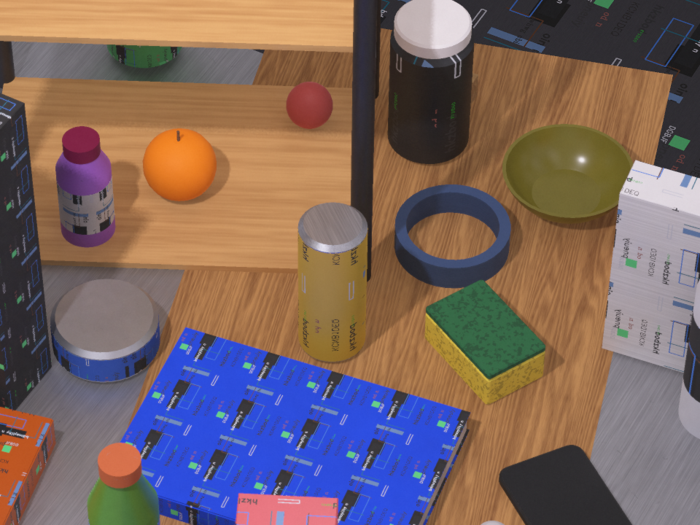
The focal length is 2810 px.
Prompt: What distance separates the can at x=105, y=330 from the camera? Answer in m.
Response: 2.19 m or so.

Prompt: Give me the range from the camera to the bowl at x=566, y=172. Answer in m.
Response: It's roughly 2.35 m from the lens.

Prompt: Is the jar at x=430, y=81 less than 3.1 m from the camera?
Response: yes

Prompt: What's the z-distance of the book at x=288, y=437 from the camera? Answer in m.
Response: Somewhere near 2.13 m.

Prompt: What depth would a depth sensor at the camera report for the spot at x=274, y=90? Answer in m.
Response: 2.42 m, roughly.

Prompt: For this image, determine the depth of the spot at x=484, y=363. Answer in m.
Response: That's 2.17 m.

